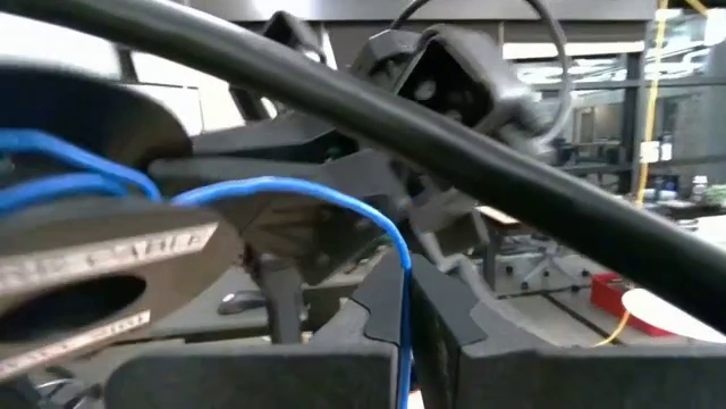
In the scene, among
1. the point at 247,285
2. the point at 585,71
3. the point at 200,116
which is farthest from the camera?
the point at 585,71

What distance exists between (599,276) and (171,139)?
3249 millimetres

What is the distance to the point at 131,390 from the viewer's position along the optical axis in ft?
0.115

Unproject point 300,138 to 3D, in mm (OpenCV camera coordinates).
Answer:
(-26, -25, 138)

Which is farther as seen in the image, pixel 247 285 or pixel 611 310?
pixel 611 310

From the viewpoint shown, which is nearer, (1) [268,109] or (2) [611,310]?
(1) [268,109]

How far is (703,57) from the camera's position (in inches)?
143.35

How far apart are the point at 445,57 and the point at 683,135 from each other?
15.853ft

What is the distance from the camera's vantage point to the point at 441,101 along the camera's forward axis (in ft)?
0.542

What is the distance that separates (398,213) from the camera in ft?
0.472

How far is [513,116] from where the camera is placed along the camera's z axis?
0.483 feet

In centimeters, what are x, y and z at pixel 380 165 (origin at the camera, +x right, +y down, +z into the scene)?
(0.4, -1.6, 14.4)

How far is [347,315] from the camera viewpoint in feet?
0.221

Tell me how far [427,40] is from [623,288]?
9.933 ft

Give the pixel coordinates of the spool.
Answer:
(102, 261)

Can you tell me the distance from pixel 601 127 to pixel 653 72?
64.8 centimetres

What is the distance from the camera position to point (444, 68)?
0.160 metres

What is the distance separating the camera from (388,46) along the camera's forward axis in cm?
23.7
